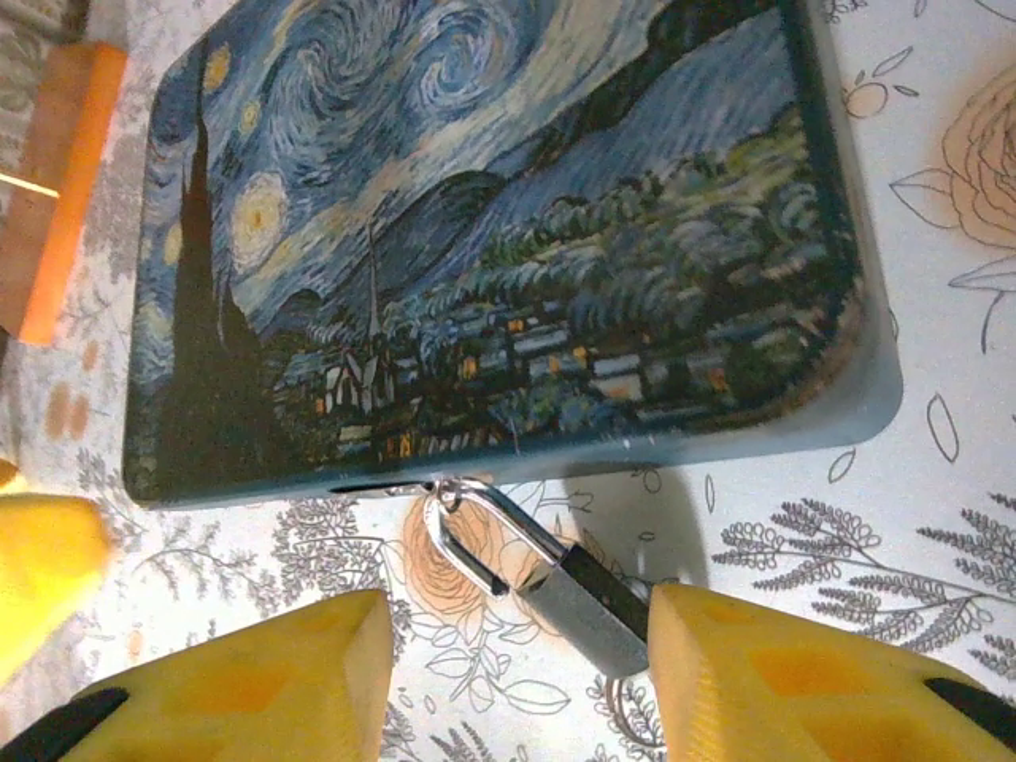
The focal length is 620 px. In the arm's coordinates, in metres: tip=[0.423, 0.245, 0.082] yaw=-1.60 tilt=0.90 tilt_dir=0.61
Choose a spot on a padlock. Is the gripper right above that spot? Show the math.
Padlock: pixel (548, 580)
Where the gripper would land: (641, 593)
Error right in the image ~ -0.017 m
Error up in the image ~ 0.003 m
Image right, in the arm's axes = (cos(yaw), sin(yaw)) = (cos(-1.60), sin(-1.60)) = (-0.029, -1.000)
Image up, in the arm's axes = (-sin(yaw), cos(yaw)) = (1.000, -0.029)
Move = error right * image right + error up * image up = -0.017 * (-0.029, -1.000) + 0.003 * (1.000, -0.029) = (0.003, 0.017) m
New position = tip + move = (0.423, 0.245) + (0.003, 0.017) = (0.426, 0.262) m
Length of the move = sqrt(0.003**2 + 0.017**2) = 0.017 m
Lined up (within 0.02 m)? 0.017 < 0.02, so yes
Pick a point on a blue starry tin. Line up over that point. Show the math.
Blue starry tin: pixel (478, 207)
Where the gripper would land: (641, 593)
Error right in the image ~ 0.002 m
Error up in the image ~ 0.062 m
Image right, in the arm's axes = (cos(yaw), sin(yaw)) = (cos(-1.60), sin(-1.60)) = (-0.029, -1.000)
Image up, in the arm's axes = (-sin(yaw), cos(yaw)) = (1.000, -0.029)
Move = error right * image right + error up * image up = 0.002 * (-0.029, -1.000) + 0.062 * (1.000, -0.029) = (0.062, -0.004) m
New position = tip + move = (0.423, 0.245) + (0.062, -0.004) = (0.485, 0.241) m
Length of the move = sqrt(0.062**2 + (-0.004)**2) = 0.062 m
Lined up already (within 0.02 m)? 0.062 >= 0.02, so no
